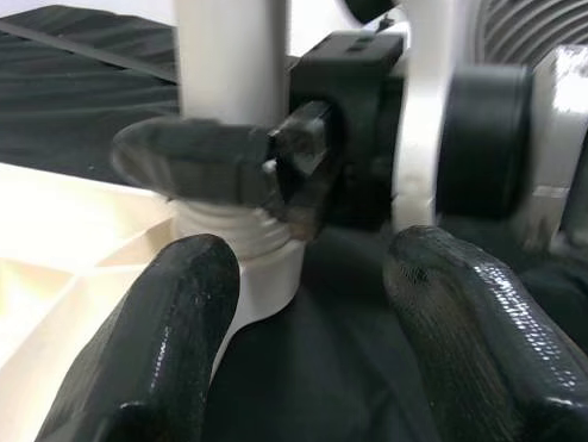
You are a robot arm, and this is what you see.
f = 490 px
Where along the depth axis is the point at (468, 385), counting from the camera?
66 millimetres.
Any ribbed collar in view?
Yes.
